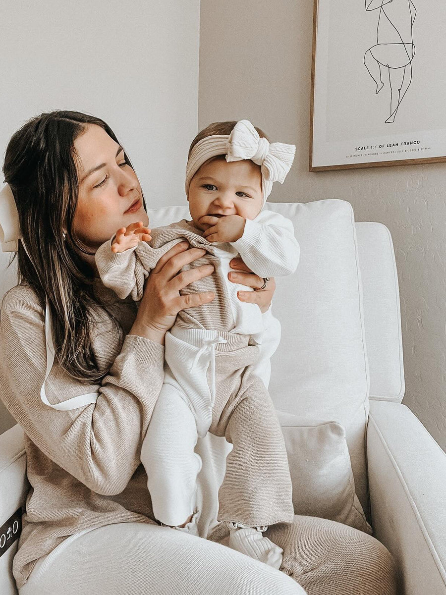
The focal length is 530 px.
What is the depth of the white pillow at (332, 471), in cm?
99.6
